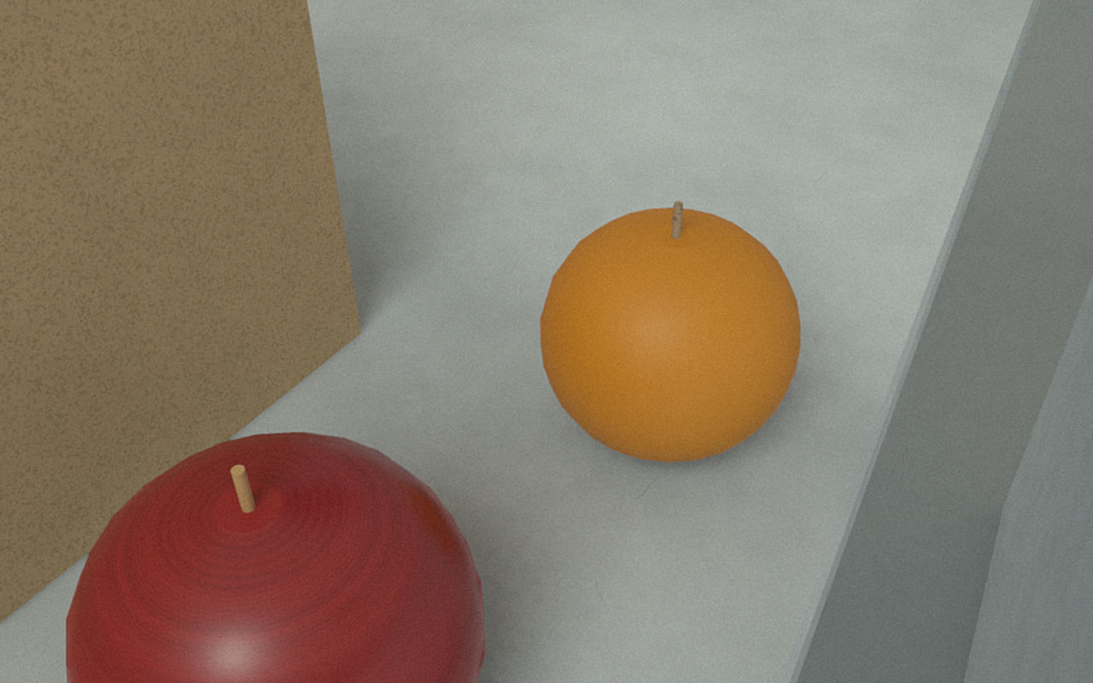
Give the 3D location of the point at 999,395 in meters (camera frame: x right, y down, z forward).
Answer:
(0.706, 0.085, 1.700)

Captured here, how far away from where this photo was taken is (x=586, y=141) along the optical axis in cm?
45.6

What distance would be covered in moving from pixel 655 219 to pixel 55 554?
7.10 inches

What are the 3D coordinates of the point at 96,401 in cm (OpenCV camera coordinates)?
(-11.4, 1.5, 27.6)

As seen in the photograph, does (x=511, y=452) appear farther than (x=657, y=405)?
Yes

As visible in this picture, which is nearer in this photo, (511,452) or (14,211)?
(14,211)

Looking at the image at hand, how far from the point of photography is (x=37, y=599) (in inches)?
11.11

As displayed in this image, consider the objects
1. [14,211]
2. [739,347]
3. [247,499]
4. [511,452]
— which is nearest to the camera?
[247,499]

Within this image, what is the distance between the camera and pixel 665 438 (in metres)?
0.284

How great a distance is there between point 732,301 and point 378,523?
113 millimetres

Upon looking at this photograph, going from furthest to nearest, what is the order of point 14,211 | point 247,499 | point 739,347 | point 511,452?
point 511,452
point 739,347
point 14,211
point 247,499

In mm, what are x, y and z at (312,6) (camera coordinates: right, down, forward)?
(-122, -174, 566)

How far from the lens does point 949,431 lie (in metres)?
1.642

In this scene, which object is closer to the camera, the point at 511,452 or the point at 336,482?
the point at 336,482

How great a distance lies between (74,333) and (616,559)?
14.8 centimetres

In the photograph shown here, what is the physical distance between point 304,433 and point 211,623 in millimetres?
52

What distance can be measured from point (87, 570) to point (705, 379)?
147mm

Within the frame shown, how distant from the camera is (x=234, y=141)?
28.4 cm

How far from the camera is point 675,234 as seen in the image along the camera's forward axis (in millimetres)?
284

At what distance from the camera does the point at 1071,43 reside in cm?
263.7

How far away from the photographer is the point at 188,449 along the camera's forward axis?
0.311m

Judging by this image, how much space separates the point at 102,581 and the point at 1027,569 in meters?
0.993

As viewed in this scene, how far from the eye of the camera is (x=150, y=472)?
30.2 cm
